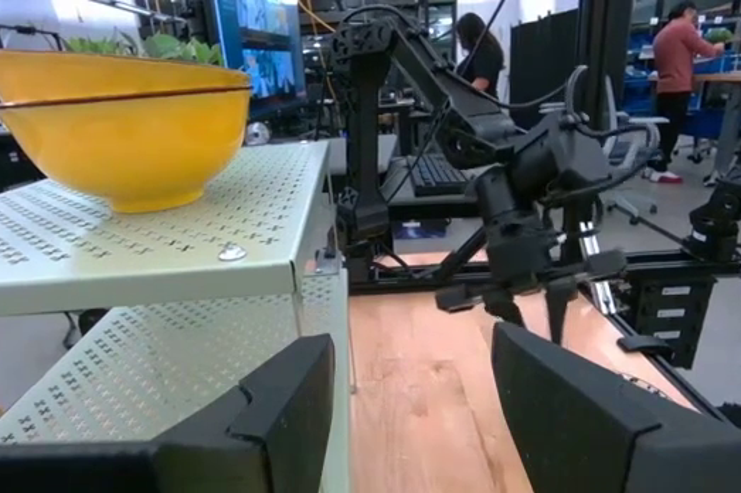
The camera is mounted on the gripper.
Along the gripper's pointing direction, would the bowl seen at 133,149 lie beyond a 16 cm advance? no
Aligning with the bowl seen at 133,149. Lateral correction? Vertical correction (cm)? left by 11.3 cm; up by 3.2 cm
